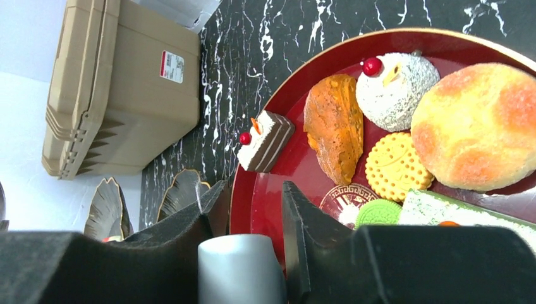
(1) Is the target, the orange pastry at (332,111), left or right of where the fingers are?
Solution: Right.
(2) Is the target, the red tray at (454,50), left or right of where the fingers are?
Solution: Right.
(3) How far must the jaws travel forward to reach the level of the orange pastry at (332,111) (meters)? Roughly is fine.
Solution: 0.09 meters.
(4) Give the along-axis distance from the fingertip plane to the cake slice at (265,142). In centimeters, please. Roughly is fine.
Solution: 11 centimeters.
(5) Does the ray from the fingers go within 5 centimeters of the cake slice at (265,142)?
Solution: No.
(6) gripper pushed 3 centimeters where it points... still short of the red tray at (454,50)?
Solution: Yes.
